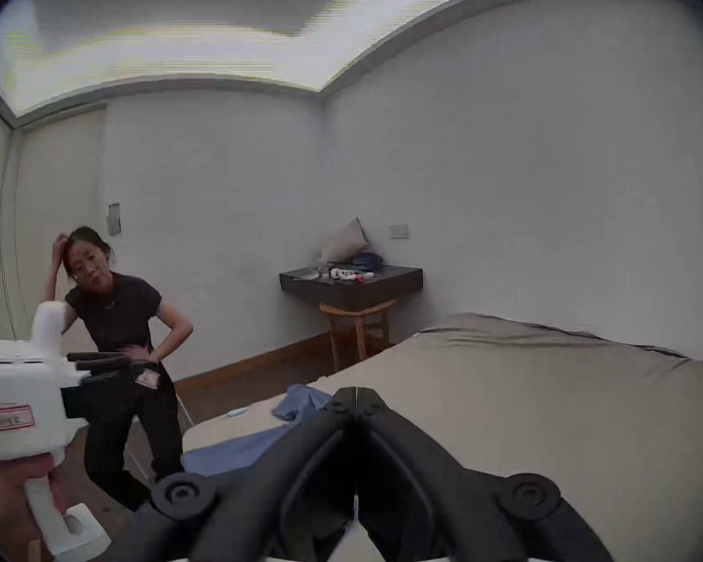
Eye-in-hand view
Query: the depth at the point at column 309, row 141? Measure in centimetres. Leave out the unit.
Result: 199.1
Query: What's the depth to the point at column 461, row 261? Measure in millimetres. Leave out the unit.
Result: 1358
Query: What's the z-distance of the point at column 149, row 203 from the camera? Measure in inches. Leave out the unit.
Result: 52.4
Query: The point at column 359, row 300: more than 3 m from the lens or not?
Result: no
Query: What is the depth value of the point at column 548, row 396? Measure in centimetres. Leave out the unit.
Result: 56.7
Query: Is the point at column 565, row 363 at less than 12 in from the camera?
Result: no
